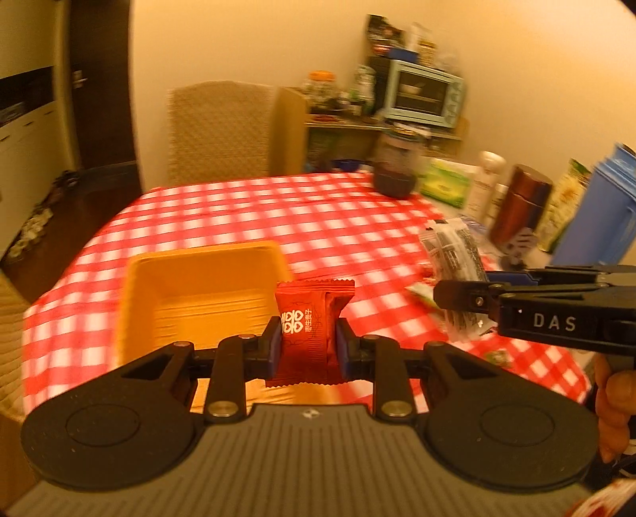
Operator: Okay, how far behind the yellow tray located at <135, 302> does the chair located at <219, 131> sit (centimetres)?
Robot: 82.9 cm.
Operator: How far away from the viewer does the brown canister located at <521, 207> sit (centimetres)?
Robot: 53.5 cm.
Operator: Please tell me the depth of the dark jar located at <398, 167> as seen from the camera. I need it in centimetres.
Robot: 68.0 cm.
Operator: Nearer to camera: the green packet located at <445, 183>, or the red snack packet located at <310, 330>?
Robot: The red snack packet.
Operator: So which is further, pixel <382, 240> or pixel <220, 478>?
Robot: Pixel <382, 240>.
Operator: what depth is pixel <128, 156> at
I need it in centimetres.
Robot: 259.4 cm.
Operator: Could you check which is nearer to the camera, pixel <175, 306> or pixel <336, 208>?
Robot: Pixel <175, 306>.
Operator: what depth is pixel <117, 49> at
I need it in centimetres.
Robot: 189.3 cm.
